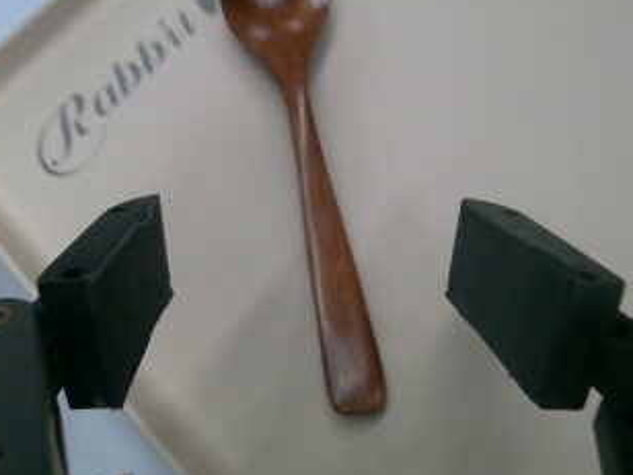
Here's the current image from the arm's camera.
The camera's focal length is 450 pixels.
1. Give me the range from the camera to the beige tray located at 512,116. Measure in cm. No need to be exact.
Close to 15 cm.
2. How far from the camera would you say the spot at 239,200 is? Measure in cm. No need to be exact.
About 15 cm.
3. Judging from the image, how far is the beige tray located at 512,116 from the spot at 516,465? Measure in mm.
104 mm
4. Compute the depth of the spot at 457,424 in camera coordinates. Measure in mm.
It's 121 mm away.
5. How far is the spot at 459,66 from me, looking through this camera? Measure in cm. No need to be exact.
The camera is 16 cm from the spot at 459,66.
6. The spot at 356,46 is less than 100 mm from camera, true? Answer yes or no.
No
